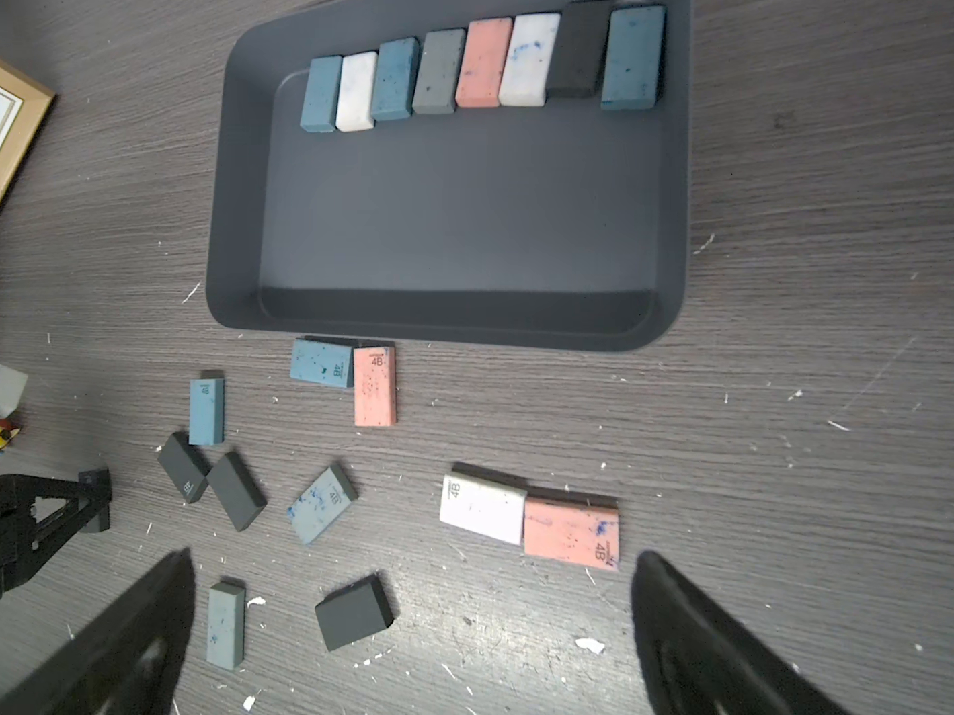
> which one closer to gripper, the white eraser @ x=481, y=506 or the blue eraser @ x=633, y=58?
white eraser
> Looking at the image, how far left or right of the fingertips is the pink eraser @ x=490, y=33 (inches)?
right: 1.4
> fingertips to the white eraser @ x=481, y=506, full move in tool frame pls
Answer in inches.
right: 1.1, down: 4.2 and forward: 4.4
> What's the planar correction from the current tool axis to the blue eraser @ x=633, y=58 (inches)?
right: 4.0 and up: 3.7
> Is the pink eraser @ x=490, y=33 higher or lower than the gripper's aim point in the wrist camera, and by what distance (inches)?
up: 4.2
